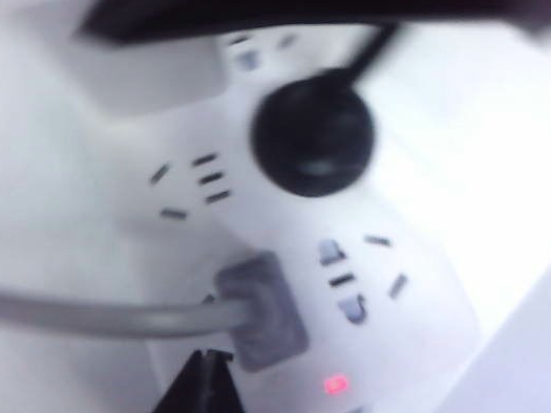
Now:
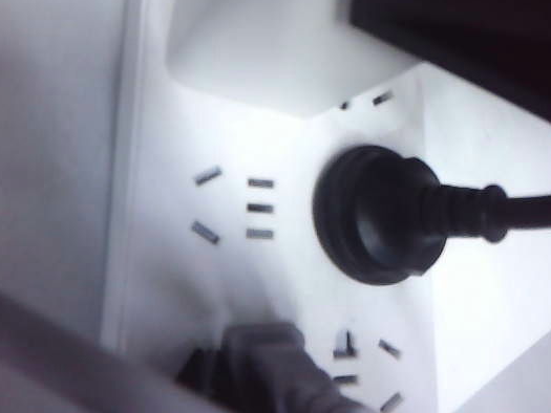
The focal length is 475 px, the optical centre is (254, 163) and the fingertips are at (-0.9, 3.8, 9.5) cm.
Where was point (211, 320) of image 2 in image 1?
[201, 271]
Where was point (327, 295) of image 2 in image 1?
[296, 218]
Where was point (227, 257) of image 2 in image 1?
[197, 224]
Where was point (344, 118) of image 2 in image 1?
[256, 76]
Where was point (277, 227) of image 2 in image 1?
[231, 186]
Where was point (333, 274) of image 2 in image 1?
[295, 201]
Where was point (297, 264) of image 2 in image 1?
[259, 206]
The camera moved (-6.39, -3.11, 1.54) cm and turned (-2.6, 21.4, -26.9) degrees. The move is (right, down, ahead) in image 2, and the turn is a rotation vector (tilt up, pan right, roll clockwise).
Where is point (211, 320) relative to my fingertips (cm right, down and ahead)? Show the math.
Match in image 1: (201, 271)
Lens distortion: small
Without the rotation = (201, 271) rotated by (2.6, -21.4, 26.9) degrees = (-35, 177)
Parallax in x = -35 - 211 = -246 px
Pixels from centre = -35 - 254 = -289 px
Depth = (focal length * move right - pixels from centre * move ahead) / parallax = (475 * (-6.39) - (-289) * 1.54) / (-246) = (-3035.25 - (-445.06)) / (-246) = -2590.19 / (-246) = 10.5 cm
Right of the camera = (x - centre x) * depth / focal length = (211 - 254) * 10.5 / 475 = -1.0 cm
Down from the camera = (y - centre y) * depth / focal length = (320 - 163) * 10.5 / 475 = 3.5 cm
From the fingertips = (right, down, depth) - fingertips = (-1.0, 3.5, 10.5) - (-0.9, 3.8, 9.5) = (-0.1, -0.3, 1.0) cm
Between the fingers? maybe
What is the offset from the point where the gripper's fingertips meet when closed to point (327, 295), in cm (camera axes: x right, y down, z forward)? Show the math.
Match in image 1: (296, 218)
Lens distortion: small
Without the rotation = (296, 218) rotated by (2.6, -21.4, 26.9) degrees = (95, 170)
Parallax in x = 95 - 327 = -232 px
Pixels from centre = 95 - 254 = -159 px
Depth = (focal length * move right - pixels from centre * move ahead) / parallax = (475 * (-6.39) - (-159) * 1.54) / (-232) = (-3035.25 - (-244.86)) / (-232) = -2790.39 / (-232) = 12.0 cm
Right of the camera = (x - centre x) * depth / focal length = (327 - 254) * 12.0 / 475 = 1.8 cm
Down from the camera = (y - centre y) * depth / focal length = (295 - 163) * 12.0 / 475 = 3.3 cm
From the fingertips = (right, down, depth) - fingertips = (1.8, 3.3, 12.0) - (-0.9, 3.8, 9.5) = (2.7, -0.5, 2.5) cm
Between the fingers? no
